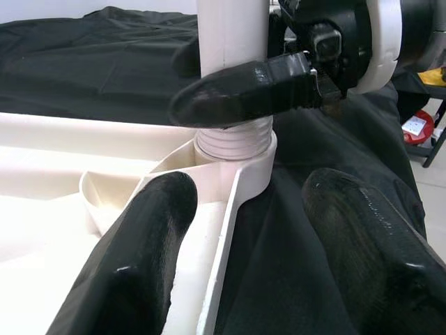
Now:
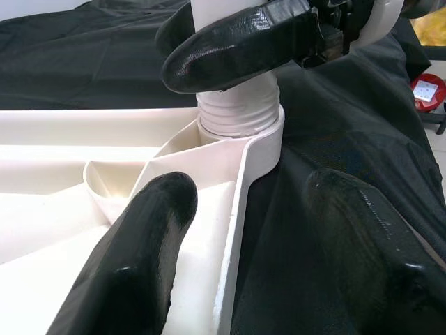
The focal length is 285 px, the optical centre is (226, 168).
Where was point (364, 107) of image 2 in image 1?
[356, 142]
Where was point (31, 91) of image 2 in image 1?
[35, 96]
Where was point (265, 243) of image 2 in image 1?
[254, 267]
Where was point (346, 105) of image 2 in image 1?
[339, 138]
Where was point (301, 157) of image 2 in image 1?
[294, 185]
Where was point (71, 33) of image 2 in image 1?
[79, 41]
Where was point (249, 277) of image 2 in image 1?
[237, 300]
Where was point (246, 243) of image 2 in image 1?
[236, 265]
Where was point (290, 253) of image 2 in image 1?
[278, 279]
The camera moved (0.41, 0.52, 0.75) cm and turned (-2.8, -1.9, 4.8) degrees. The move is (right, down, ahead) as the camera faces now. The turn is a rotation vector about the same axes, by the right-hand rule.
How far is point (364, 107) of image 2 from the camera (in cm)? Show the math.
In image 1: (356, 142)
Lens distortion: small
Corrected for the turn = (356, 142) rotated by (2.8, 1.9, -4.8) degrees = (365, 116)
Shift in y = 116 - 107 = 9 px, too small to triangulate
Depth by eye ≈ 22.3 cm
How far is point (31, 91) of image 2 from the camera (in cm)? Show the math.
In image 1: (35, 96)
Lens distortion: small
Corrected for the turn = (35, 96) rotated by (2.8, 1.9, -4.8) degrees = (40, 99)
Shift in x = 40 - 31 = 9 px, too small to triangulate
Depth by eye ≈ 28.6 cm
